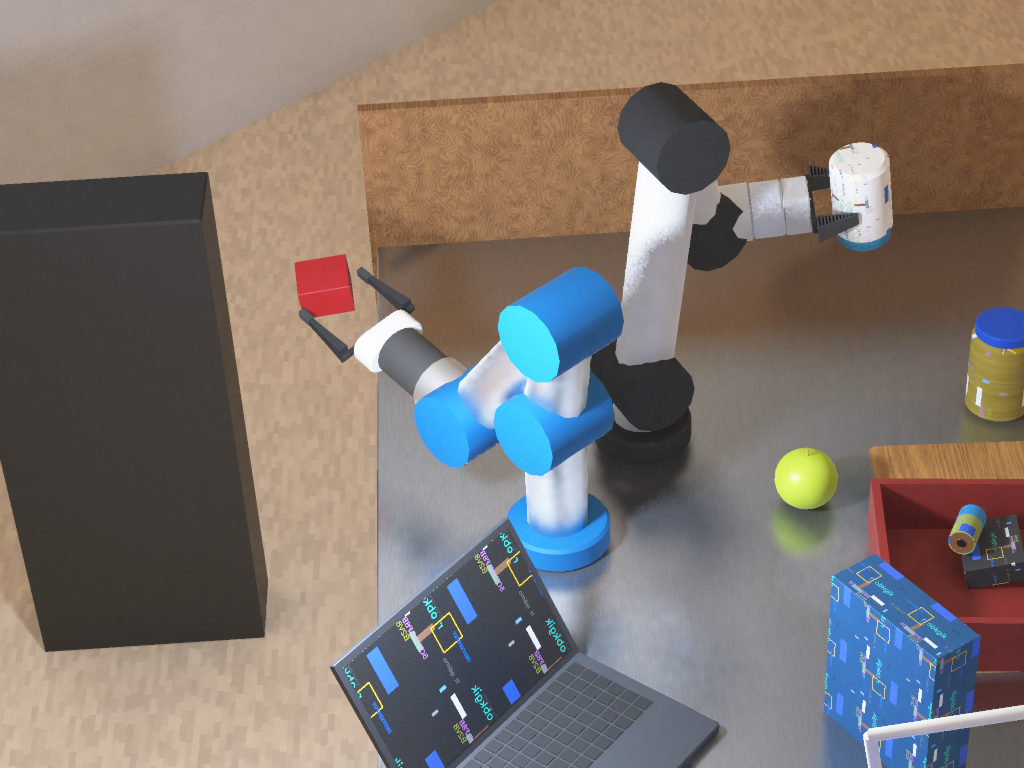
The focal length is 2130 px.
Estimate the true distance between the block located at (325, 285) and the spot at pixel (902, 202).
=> 0.97 metres
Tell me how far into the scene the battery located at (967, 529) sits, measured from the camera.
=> 2.54 metres
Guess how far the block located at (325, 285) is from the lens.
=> 2.77 metres
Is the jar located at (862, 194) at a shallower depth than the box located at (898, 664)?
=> no
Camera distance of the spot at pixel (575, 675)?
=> 2.45 metres
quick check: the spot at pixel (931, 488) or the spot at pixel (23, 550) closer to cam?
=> the spot at pixel (931, 488)
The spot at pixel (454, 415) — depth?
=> 2.58 metres
